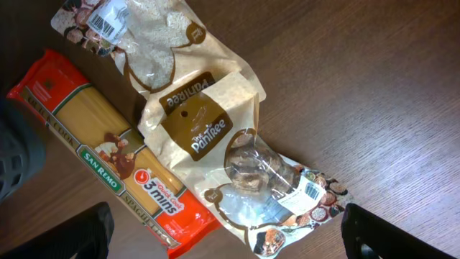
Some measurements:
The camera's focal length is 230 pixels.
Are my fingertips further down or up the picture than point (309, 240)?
up
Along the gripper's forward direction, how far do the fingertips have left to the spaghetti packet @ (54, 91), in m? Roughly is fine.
0.20m
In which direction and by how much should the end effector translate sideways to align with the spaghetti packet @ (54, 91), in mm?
left: 214mm
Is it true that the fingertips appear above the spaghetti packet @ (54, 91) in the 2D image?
no
